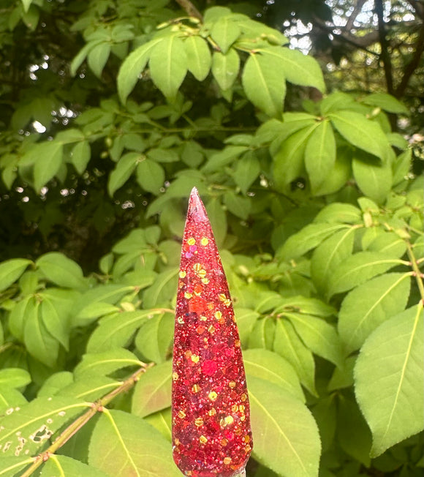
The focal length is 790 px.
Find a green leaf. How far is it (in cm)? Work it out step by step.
Pixel: (129, 447)
Endpoints: (93, 432), (180, 472)
Size in the image = sqrt((180 - 93)^2 + (472 - 432)^2) = 96 px
Actual size ≈ 2.6 cm
Distance = focal length * actual size / size in the image = 790 * 2.6 / 96 = 21.4 cm
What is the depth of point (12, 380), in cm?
28.3
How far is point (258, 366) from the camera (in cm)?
25.6
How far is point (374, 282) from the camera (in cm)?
26.7
